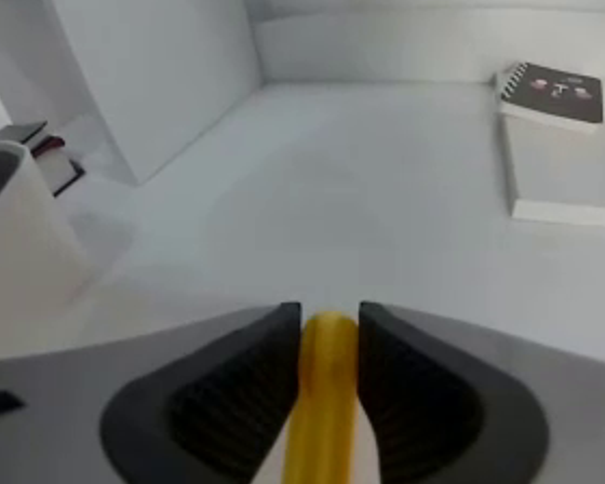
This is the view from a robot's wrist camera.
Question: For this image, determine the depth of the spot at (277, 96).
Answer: 35.5 cm

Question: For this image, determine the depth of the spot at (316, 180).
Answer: 23.7 cm

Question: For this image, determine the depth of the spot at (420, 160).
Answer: 22.6 cm

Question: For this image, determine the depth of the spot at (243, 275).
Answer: 19.4 cm

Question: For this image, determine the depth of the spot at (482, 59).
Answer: 26.6 cm

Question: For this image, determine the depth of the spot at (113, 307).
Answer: 19.6 cm

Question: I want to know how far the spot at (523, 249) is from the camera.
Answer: 15.8 cm

